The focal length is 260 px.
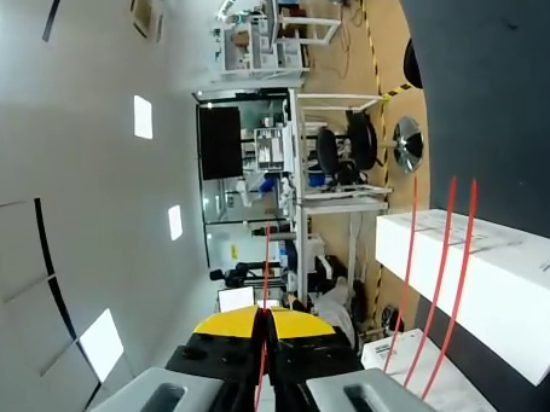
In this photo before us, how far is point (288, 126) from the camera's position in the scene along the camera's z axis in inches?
73.81

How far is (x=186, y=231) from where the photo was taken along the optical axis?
512.5cm

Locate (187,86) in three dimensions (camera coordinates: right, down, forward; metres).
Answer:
(-1.630, -2.252, 4.230)

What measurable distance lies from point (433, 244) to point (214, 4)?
533.0 cm

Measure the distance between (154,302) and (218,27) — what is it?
479.7 centimetres

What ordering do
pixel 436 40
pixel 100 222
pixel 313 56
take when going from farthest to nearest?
1. pixel 313 56
2. pixel 100 222
3. pixel 436 40

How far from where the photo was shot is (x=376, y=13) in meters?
1.48

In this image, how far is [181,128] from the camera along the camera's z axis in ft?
16.37

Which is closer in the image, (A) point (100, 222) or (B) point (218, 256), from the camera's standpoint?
(A) point (100, 222)

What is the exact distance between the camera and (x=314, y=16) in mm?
2979

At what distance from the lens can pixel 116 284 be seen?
2.34 m

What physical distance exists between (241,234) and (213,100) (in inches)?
128.42

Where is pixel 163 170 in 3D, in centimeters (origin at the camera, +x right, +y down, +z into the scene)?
(-189.2, -59.0, 402.8)

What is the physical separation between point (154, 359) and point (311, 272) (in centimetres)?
258.5

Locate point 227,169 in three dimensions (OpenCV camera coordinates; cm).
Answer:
(-39.7, -30.5, 211.1)

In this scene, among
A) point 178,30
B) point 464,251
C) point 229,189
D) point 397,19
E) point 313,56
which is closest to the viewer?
point 464,251

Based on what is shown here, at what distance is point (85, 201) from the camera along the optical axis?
1.91m

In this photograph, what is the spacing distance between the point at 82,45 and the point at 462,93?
2.83 m

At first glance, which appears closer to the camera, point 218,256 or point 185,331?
point 185,331

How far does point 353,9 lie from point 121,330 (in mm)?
4151

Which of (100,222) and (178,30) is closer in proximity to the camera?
(100,222)

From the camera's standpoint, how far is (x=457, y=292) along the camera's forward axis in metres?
0.16

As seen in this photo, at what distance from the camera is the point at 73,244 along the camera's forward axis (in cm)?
168.1
